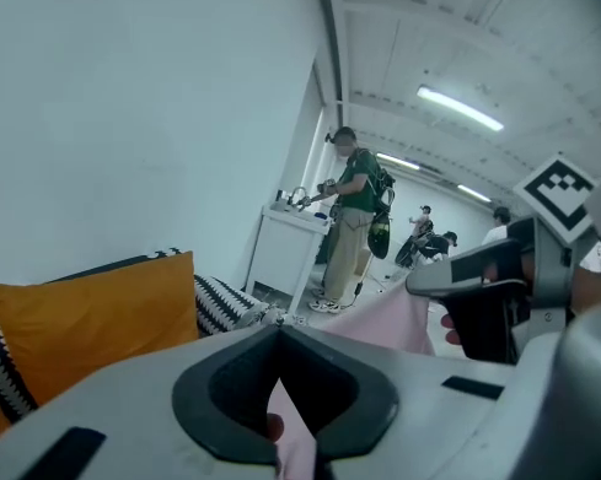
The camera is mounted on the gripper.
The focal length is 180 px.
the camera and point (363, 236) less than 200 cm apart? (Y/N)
Y

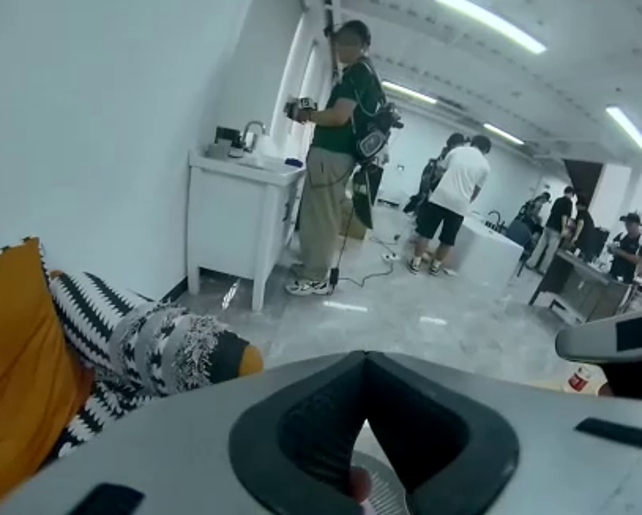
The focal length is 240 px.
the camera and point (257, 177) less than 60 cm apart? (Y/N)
N

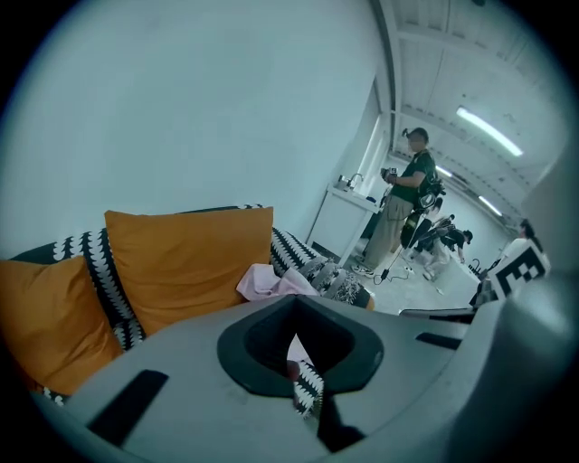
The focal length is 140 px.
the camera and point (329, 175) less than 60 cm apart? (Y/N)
N

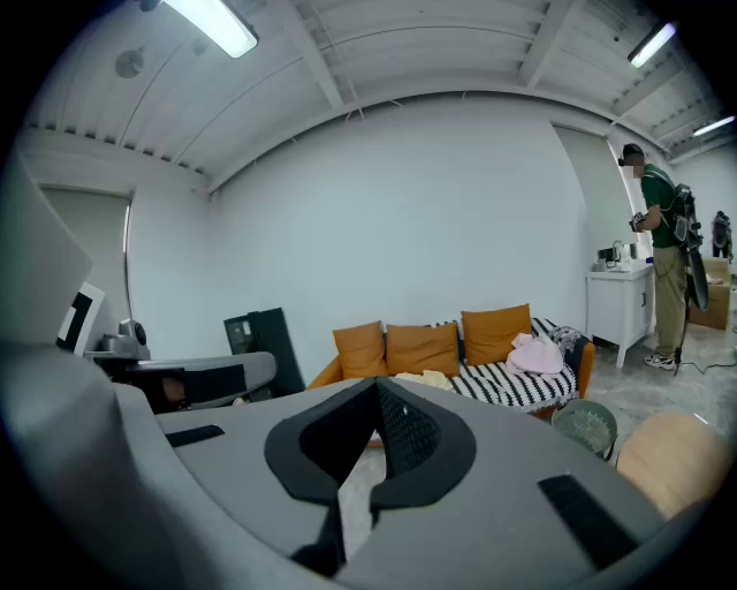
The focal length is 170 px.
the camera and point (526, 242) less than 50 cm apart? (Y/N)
N

